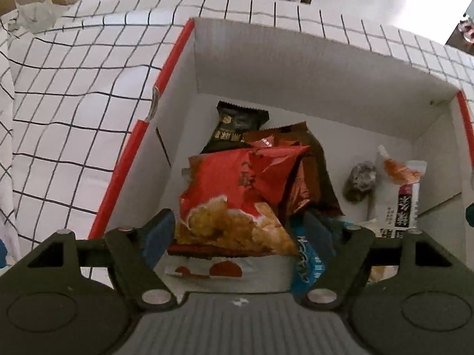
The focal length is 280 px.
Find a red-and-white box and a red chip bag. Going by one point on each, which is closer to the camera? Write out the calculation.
Red-and-white box: at (360, 100), depth ≈ 26.6 cm
Red chip bag: at (231, 200), depth ≈ 16.2 cm
Comparison: 16.2 < 26.6
Closer: red chip bag
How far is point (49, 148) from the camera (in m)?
0.268
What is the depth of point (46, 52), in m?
0.335
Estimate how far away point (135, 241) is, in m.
0.092
